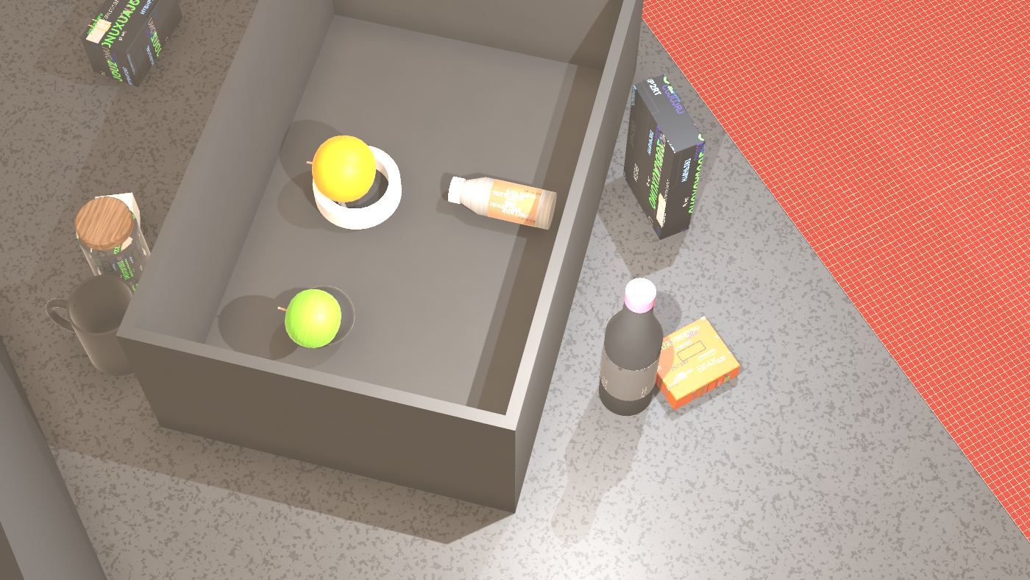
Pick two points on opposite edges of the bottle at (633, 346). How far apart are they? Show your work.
Real size ≈ 5.8 cm
Edges: (604, 342), (660, 351)
Size in pixels = sqrt((660 - 604)^2 + (351 - 342)^2) = 57 px
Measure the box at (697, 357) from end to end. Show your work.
Real size ≈ 8.9 cm
Edges: (655, 381), (724, 343)
Size in pixels = sqrt((724 - 655)^2 + (381 - 343)^2) = 79 px
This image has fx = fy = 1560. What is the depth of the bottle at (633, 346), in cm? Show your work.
Distance from the camera = focal length * real size / size in pixels = 1560 * 5.8 / 57 = 158.7 cm
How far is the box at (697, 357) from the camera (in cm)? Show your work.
Distance from the camera = focal length * real size / size in pixels = 1560 * 8.9 / 79 = 175.7 cm
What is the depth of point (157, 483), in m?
1.67
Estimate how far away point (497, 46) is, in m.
1.95
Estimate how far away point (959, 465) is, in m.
1.68
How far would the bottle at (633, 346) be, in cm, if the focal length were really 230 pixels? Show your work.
Distance from the camera = focal length * real size / size in pixels = 230 * 5.8 / 57 = 23.4 cm
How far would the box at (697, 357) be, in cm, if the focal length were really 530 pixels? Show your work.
Distance from the camera = focal length * real size / size in pixels = 530 * 8.9 / 79 = 59.7 cm
